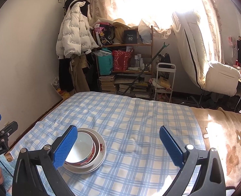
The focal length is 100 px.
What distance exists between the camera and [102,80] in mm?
1246

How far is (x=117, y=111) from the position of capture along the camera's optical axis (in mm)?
505

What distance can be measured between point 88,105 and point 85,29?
89.0cm

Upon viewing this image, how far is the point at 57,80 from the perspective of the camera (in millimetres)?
1133

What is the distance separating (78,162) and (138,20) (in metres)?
1.418

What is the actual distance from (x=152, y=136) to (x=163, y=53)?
3.529ft

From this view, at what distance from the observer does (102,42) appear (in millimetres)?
1036

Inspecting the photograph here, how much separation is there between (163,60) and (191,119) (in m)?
0.637

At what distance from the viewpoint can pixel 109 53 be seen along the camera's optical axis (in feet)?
3.465

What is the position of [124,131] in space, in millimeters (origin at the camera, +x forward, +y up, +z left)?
(393, -136, -18)

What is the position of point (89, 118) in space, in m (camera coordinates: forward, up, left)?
(0.465, -0.102, 0.152)

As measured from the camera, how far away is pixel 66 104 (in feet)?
1.997

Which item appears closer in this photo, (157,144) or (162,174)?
(162,174)

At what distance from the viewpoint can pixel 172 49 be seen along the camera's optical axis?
1016 mm

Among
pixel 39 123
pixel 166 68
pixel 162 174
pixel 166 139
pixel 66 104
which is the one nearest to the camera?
pixel 166 139

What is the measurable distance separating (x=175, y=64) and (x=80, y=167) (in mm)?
1402

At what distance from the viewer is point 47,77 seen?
1.054m

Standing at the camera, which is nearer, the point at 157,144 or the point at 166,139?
the point at 166,139

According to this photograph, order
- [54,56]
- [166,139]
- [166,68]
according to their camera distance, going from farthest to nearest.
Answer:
[54,56] → [166,68] → [166,139]

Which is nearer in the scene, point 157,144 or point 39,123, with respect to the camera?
point 157,144

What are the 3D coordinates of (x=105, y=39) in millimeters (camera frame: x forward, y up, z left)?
(1019, 685, 175)

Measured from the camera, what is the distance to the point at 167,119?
433 mm

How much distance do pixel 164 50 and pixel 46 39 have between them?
1.558 m
